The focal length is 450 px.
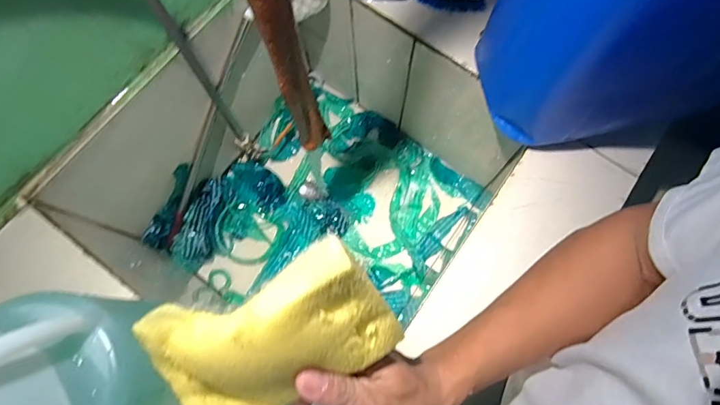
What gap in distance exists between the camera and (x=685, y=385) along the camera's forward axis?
0.21 m

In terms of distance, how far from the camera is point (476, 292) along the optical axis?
1.822 feet

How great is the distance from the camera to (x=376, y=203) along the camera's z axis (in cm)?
94.6

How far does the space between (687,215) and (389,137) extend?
28.31 inches

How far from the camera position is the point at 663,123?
1.762ft

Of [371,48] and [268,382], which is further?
[371,48]

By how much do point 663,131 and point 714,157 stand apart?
0.835 feet

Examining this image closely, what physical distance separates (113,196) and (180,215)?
0.13m

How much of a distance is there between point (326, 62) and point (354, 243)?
16.27 inches

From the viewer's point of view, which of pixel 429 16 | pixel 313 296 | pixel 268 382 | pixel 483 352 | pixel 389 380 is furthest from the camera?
pixel 429 16

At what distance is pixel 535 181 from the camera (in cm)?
57.1

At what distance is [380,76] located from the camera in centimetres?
103.4

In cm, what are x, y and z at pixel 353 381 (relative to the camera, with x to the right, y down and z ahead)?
(-0.3, 10.8, 27.8)

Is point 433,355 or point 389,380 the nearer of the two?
point 389,380

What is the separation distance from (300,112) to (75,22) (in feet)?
0.86

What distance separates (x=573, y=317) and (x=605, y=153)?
33.1cm

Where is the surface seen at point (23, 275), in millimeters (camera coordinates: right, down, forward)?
(-389, 83, 551)

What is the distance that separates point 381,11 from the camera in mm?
648

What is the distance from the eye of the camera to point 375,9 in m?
0.65

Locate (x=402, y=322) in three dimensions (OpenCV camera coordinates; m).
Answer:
(0.085, 0.232, 0.881)

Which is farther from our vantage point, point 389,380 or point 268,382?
point 389,380

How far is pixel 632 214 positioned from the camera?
0.37 metres

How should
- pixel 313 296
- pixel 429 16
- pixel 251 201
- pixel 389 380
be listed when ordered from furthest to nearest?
pixel 251 201
pixel 429 16
pixel 389 380
pixel 313 296
